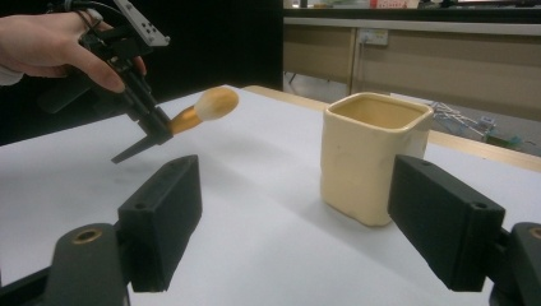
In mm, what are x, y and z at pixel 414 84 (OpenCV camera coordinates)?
(800, -380, 1537)

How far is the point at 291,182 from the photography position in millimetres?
354

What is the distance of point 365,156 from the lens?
0.786ft

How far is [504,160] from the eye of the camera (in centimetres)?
40.1

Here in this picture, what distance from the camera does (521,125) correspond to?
161.6cm

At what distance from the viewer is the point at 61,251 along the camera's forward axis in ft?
0.181

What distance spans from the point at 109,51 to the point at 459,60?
154.0cm

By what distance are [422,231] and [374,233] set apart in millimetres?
203

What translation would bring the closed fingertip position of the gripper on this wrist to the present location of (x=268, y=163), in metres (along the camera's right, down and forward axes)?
(-0.011, 0.009, 0.283)

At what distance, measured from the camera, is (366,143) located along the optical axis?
234 mm

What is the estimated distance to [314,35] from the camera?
1.787 meters

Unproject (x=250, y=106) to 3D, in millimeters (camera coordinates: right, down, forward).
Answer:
(-42, -101, 605)

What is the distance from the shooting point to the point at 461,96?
1400mm

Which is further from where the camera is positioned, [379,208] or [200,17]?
[200,17]

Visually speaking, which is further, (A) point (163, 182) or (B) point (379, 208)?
(B) point (379, 208)

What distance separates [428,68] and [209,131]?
54.68 inches

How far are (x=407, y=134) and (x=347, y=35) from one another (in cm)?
158.8

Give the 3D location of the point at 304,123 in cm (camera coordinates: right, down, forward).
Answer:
(6.3, -5.5, 51.3)

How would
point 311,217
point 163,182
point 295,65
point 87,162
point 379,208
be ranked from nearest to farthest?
point 163,182 < point 379,208 < point 311,217 < point 87,162 < point 295,65

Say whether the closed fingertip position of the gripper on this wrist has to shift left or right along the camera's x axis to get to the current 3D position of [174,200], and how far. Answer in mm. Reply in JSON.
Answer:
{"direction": "left", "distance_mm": 34}

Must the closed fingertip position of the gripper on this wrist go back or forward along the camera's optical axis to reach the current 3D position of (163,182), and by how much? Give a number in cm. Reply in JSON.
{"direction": "back", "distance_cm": 3.7}

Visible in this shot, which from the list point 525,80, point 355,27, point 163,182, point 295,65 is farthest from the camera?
point 295,65

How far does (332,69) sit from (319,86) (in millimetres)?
475

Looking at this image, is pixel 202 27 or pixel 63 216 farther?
pixel 202 27

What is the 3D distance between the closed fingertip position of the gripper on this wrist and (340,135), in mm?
153

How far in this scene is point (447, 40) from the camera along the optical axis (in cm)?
132.8

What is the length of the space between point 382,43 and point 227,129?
1.355 m
